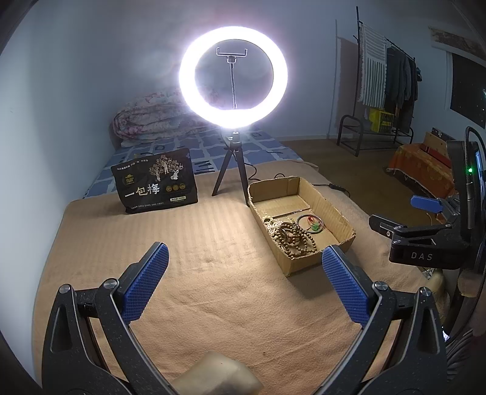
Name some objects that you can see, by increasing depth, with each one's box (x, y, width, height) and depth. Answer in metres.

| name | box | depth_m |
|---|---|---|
| wooden bead necklace | [263, 216, 54, 42] | 0.393 |
| ring light | [179, 26, 109, 103] | 0.446 |
| black snack bag | [111, 148, 87, 66] | 0.499 |
| cardboard box | [248, 177, 108, 99] | 0.542 |
| yellow crate | [369, 108, 25, 25] | 1.649 |
| black clothes rack | [337, 6, 78, 151] | 1.906 |

